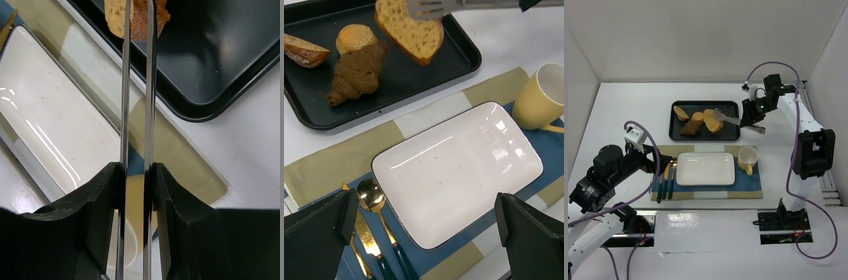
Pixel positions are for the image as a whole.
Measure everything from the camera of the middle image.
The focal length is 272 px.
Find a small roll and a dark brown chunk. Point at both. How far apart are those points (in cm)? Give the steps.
Small roll: pixel (356, 38), depth: about 43.3 cm
Dark brown chunk: pixel (356, 72), depth: about 40.1 cm
Offset across the image: about 6.8 cm
Depth offset = 43.3 - 40.1 = 3.2 cm
Straight-line distance = sqrt(offset across the image^2 + depth offset^2) = sqrt(6.8^2 + 3.2^2) = 7.5 cm
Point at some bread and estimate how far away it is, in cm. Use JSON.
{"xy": [411, 31], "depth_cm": 40.9}
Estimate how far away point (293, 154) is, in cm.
38.3
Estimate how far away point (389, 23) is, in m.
0.400
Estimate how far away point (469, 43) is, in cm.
51.3
